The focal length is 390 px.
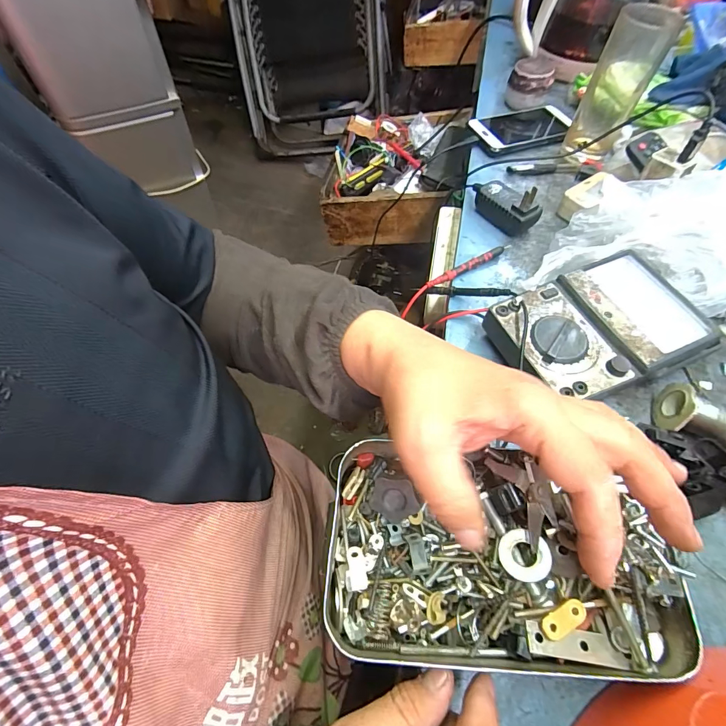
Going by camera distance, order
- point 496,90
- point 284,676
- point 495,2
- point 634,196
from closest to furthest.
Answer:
point 284,676 → point 634,196 → point 496,90 → point 495,2

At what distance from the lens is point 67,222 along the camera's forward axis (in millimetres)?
169

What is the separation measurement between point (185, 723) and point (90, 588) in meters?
0.100

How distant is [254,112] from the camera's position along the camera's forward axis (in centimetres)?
196.7

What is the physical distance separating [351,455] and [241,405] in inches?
3.33

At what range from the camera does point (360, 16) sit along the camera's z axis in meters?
1.677

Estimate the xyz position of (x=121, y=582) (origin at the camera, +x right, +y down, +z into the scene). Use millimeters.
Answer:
(-105, 95, 168)

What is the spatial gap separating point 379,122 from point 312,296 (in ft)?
2.522

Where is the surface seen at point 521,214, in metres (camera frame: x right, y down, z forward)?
(0.177, -0.166, 0.434)

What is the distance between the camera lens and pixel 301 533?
0.312 metres

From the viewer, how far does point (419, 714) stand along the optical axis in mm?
196

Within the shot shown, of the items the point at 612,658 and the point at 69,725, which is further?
the point at 612,658

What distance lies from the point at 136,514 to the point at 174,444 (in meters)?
0.037

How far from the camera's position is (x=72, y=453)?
0.154 meters

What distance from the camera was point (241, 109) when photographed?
241.3 cm

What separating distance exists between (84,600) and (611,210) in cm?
45.9

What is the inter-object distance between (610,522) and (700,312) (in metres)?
0.282

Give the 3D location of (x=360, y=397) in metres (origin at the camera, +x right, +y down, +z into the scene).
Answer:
(-0.002, 0.026, 0.298)

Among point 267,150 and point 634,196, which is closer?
point 634,196

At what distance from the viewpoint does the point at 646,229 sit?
0.343 meters

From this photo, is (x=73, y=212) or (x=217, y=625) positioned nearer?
(x=73, y=212)

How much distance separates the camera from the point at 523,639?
0.217m

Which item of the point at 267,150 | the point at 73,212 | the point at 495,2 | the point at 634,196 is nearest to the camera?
the point at 73,212
